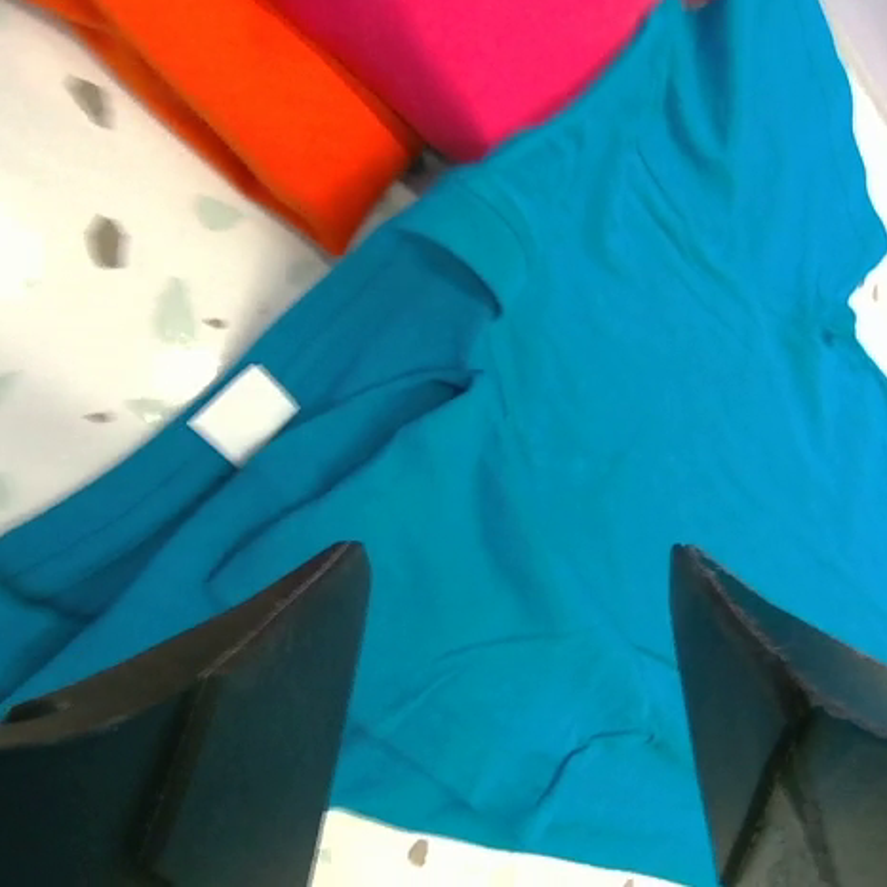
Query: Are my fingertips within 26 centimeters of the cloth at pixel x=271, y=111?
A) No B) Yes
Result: B
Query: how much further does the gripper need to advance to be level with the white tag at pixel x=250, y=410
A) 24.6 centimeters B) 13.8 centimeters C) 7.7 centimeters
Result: C
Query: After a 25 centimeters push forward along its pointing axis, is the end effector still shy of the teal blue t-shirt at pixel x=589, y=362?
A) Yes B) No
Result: B
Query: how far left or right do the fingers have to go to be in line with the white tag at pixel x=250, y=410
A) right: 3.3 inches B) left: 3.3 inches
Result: B
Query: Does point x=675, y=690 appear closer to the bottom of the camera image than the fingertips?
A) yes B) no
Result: A
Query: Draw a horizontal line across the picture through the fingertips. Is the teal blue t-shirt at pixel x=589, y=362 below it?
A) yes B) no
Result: B
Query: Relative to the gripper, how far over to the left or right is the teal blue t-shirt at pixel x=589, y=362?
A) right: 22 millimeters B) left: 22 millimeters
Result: A
